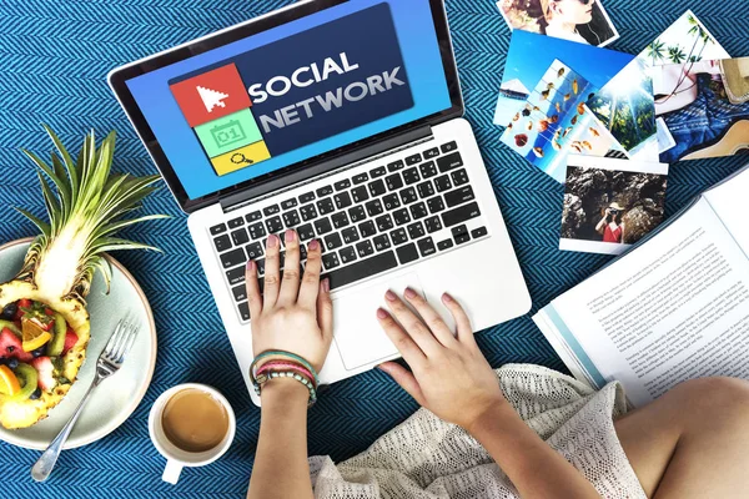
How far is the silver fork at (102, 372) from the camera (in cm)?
84.7
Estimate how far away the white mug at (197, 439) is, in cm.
83.9
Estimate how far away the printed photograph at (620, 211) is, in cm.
91.7
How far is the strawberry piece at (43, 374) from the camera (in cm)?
79.3
